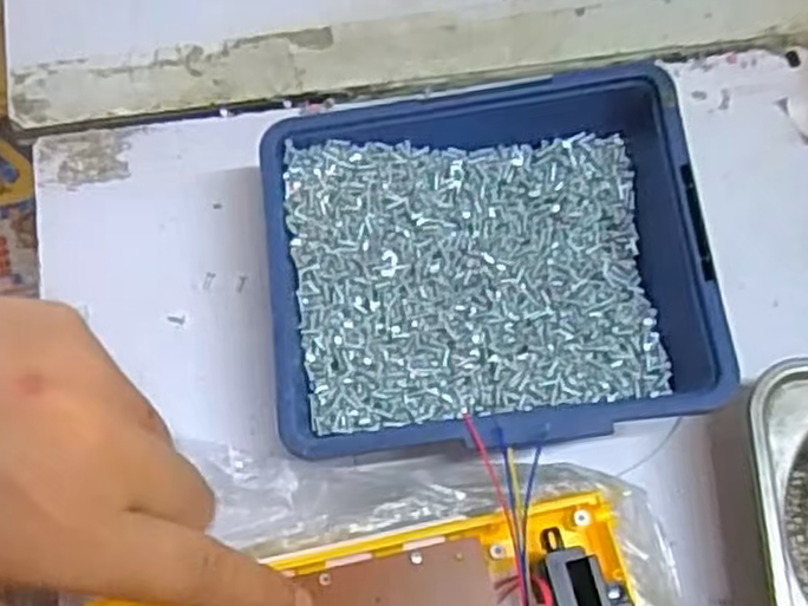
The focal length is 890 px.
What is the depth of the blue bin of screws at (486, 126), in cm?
30.9
